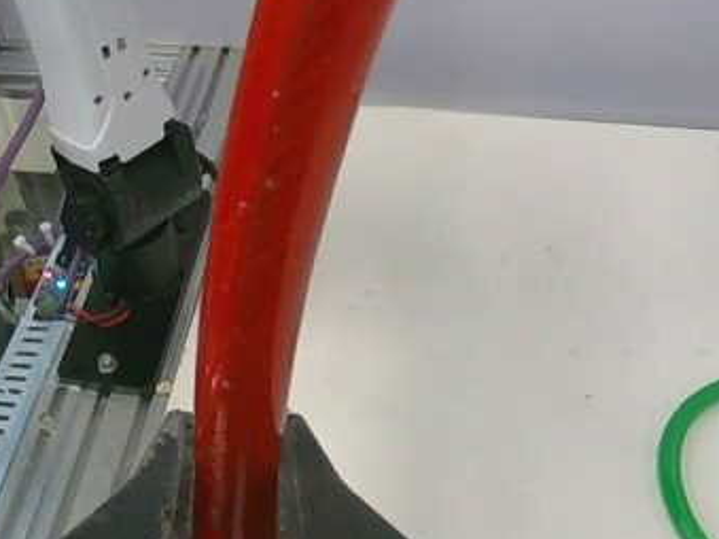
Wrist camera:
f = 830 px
> Looking at this photo, what's the depth of the point at <560, 351> (inches)?
Approximately 22.8 inches.
> what depth is the point at <100, 302> at
Answer in inches.
Approximately 22.9 inches.
> When you look at this picture and think about how far things are from the camera, which would you say is nearer, the point at <158, 122> or the point at <592, 355>?
The point at <158, 122>.
> What's the z-distance of the point at <60, 255> from the camera (inches)?
Approximately 24.7 inches.
> Quick one: depth of the point at <13, 107> (inches)?
Approximately 32.0 inches.
> In the actual world, the point at <560, 351> is how far from the point at <158, 122> (inches)?
Approximately 12.1 inches.
> What is the depth value of the point at <145, 499> (inches)?
Approximately 3.8 inches.
